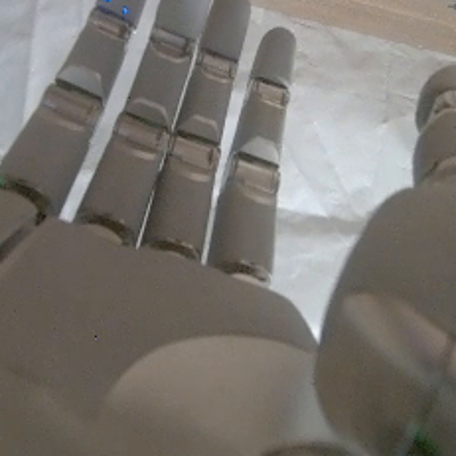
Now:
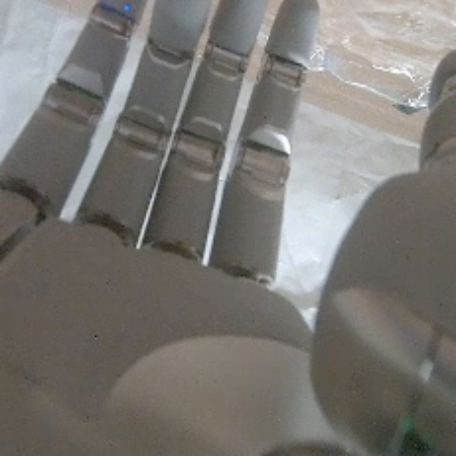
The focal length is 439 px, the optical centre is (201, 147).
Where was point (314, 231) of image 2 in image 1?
[363, 157]
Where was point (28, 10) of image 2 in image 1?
out of view
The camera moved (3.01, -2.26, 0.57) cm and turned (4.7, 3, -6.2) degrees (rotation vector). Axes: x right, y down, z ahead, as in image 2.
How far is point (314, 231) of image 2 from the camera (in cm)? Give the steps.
Same point in image 1: (363, 157)
Lens distortion: small, but non-square pixels can throw off triangulation
Depth ≈ 61.2 cm
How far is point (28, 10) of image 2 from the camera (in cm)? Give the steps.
Same point in image 1: out of view, so can't triangulate
Depth ≈ 55.8 cm
